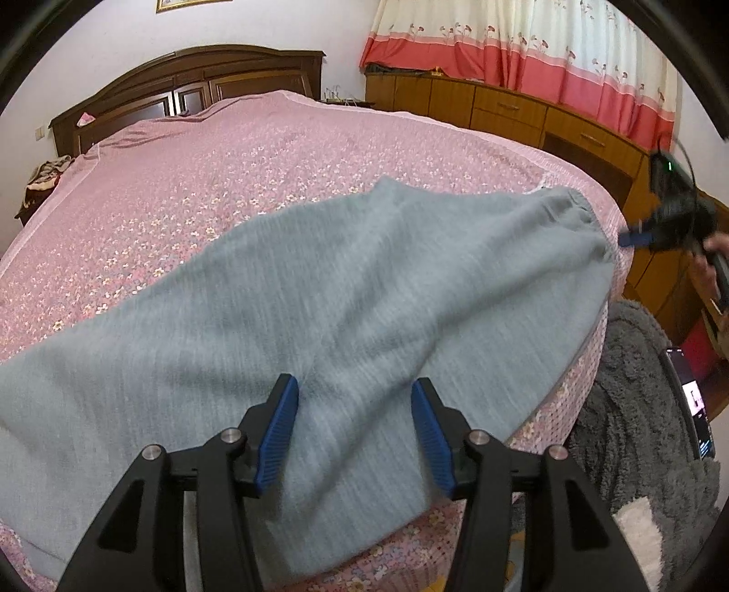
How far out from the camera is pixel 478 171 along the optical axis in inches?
14.78

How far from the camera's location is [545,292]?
16.1 cm

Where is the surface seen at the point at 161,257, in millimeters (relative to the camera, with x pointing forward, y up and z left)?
(189, 42, 156)

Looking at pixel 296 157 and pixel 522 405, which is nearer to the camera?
pixel 522 405

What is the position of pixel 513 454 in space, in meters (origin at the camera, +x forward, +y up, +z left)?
(0.068, -0.045, -0.050)

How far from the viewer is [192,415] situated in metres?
0.108

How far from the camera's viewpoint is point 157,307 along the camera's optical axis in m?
0.145

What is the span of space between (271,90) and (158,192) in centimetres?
192.4

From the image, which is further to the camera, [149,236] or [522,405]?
[149,236]

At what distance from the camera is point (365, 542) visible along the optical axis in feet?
0.280

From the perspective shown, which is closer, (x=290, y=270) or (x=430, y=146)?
(x=290, y=270)

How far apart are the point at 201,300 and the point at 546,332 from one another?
207 millimetres

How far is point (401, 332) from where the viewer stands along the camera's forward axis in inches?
5.07

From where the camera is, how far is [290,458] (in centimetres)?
9.9

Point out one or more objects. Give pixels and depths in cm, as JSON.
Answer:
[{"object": "wooden cabinets", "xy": [510, 109], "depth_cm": 119.7}, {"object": "bed", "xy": [228, 173], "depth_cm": 33.2}, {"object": "pants", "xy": [319, 292], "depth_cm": 15.1}]

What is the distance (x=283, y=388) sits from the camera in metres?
0.103

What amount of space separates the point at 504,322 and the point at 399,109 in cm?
239.5

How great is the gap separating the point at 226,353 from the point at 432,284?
113mm
